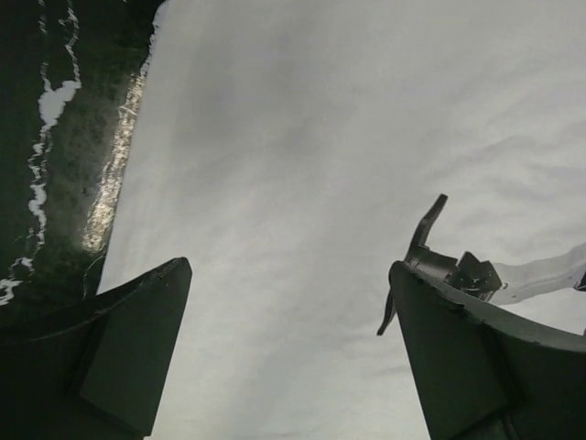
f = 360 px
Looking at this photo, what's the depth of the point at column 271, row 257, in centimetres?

24.4 centimetres from the camera.

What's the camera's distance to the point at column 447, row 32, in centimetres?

20.8 centimetres.

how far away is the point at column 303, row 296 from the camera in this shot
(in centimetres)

It's about 26.2 centimetres away.

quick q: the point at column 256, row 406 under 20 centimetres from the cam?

nope

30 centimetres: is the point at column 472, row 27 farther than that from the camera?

nope

